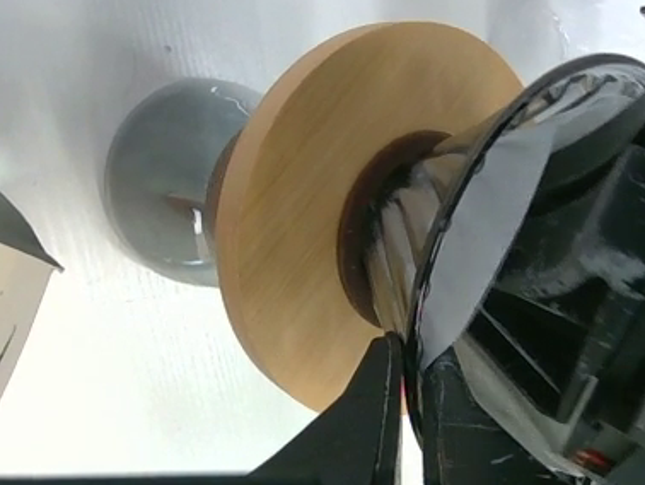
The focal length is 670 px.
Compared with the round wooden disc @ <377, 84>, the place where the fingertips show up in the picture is lower.
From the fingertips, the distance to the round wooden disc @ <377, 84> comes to 7.4 centimeters.
